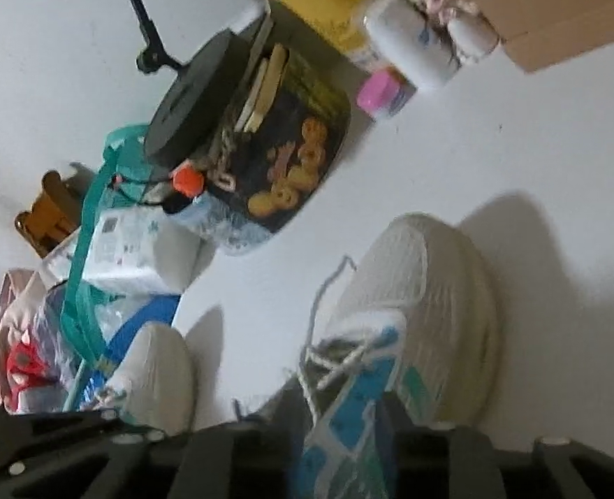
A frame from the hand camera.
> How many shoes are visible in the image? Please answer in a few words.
Two shoes
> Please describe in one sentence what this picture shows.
A pair of pale shoes with blue and green details rests on a white surface, surrounded by a dark patterned container, a teal basket and assorted household items, with dark gripper parts along the bottom edge.
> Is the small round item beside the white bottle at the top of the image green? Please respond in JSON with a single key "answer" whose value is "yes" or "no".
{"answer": "no"}
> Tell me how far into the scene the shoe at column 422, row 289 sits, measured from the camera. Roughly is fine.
25 centimeters.
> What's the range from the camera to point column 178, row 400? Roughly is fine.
47 centimeters.
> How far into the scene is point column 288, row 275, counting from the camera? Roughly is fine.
47 centimeters.
